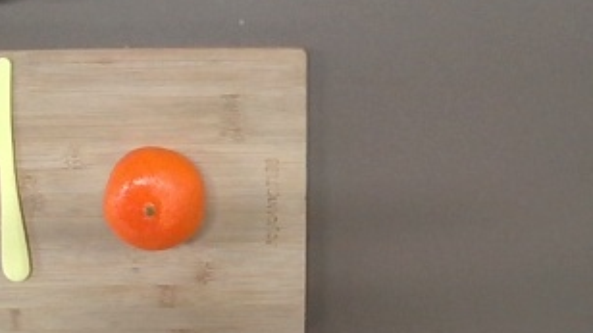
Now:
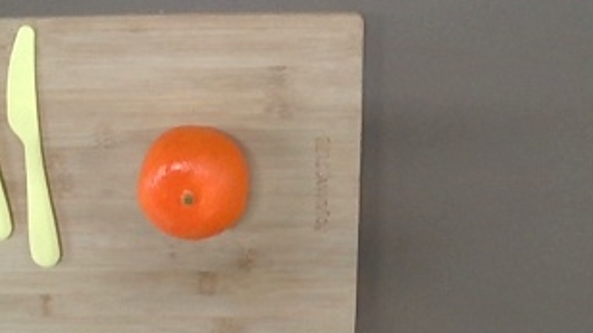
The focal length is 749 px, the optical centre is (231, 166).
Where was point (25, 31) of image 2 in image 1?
[3, 62]
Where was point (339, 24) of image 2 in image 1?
[285, 56]
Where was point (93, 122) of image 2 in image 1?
[63, 145]
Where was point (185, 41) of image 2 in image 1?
[148, 72]
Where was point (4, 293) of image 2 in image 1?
out of view
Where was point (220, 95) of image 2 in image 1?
[179, 120]
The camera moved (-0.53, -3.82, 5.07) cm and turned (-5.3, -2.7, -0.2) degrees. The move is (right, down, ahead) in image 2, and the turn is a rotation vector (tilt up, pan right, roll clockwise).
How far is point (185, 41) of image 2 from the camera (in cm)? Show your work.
Same point in image 1: (148, 72)
Lens distortion: small
With the camera's turn undone = (148, 72) rotated by (5.3, 2.7, 0.2) degrees = (183, 1)
Disparity in y = 1 - 41 = -40 px
Pixels from centre = 1 - 166 = -165 px
Depth = (focal length · move down - pixels from centre · move ahead) / disparity = (749 · (-3.82) - (-165) · 5.07) / (-40) = (-2861.18 - (-836.55)) / (-40) = -2024.63 / (-40) = 50.6 cm
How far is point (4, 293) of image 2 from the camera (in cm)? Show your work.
Same point in image 1: out of view, so can't triangulate
Estimated depth ≈ 56.0 cm
